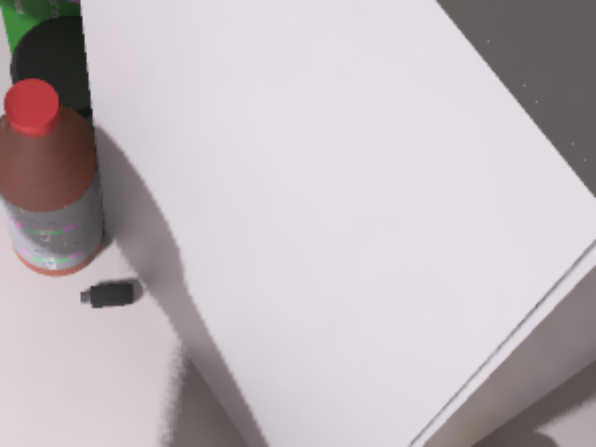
Query: How far is the bottle at (47, 180) from where the picture was taken, in millimetres? Answer in JSON.
Result: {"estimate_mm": 740}
Query: How far is the spot at pixel (43, 296) from where the picture was taken, in millimetres? Answer in JSON.
Result: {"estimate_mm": 874}
Query: How far is the spot at pixel (51, 37) from where the picture was taken, in millimetres? Answer in JSON.
Result: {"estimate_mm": 822}
Query: How far is the plug at (109, 294) from where the picture was taken, in millimetres? Answer in JSON.
Result: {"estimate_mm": 872}
